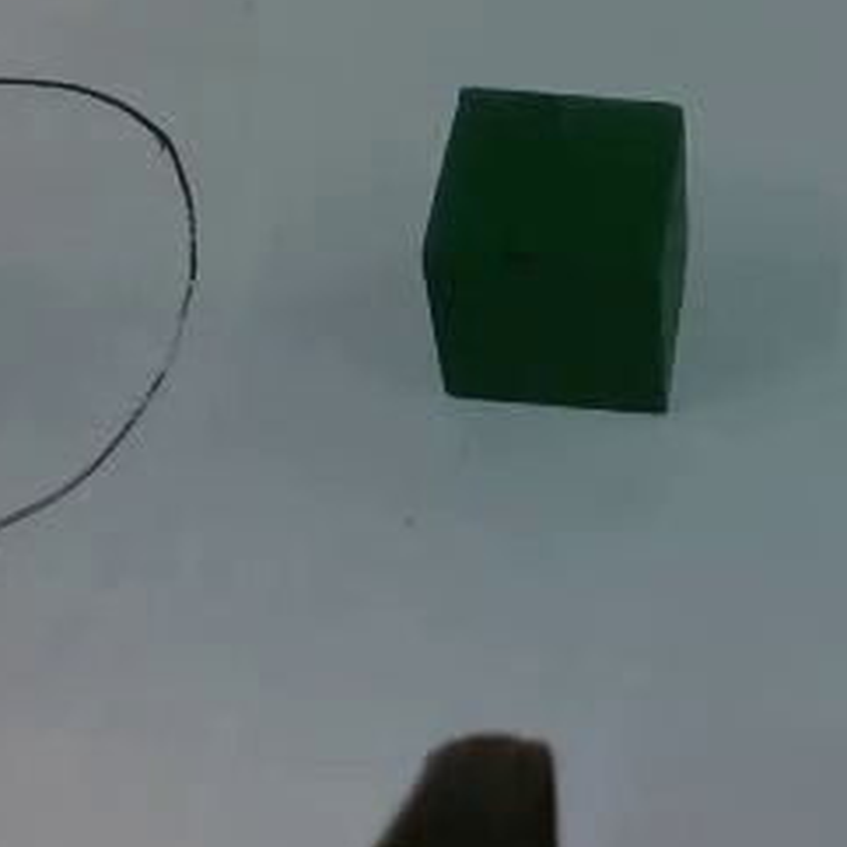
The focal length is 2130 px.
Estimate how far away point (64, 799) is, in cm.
41.7
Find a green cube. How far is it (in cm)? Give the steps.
Position in the image: (561, 208)
Opposite edges: (542, 404), (568, 97)
Apparent size = sqrt((568 - 542)^2 + (404 - 97)^2) = 308 px
Actual size ≈ 6.7 cm
Depth = focal length * actual size / apparent size = 2130 * 6.7 / 308 = 46.3 cm
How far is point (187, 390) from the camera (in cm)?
48.0
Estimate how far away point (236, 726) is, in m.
0.42
